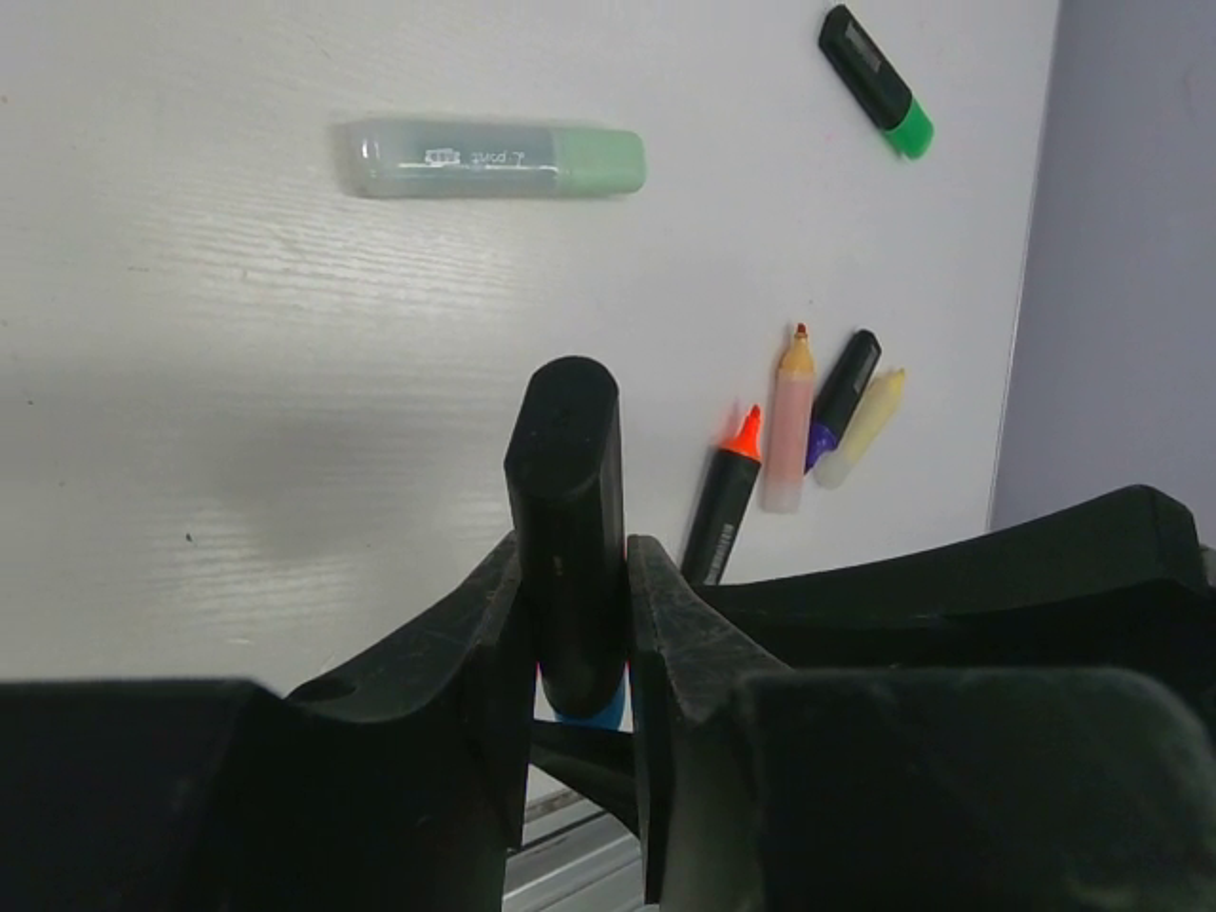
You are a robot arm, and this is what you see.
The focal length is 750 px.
- The green cap at (601,162) — depth?
- About 28 centimeters.
- How far off is the black highlighter barrel at (563,455) from whoever took this picture?
- About 10 centimeters.
- For a 5 centimeters opening, is the green cap at (601,162) narrow enough?
- Yes.
- Distance from the green cap at (601,162) to the black highlighter barrel at (563,455)?
- About 21 centimeters.
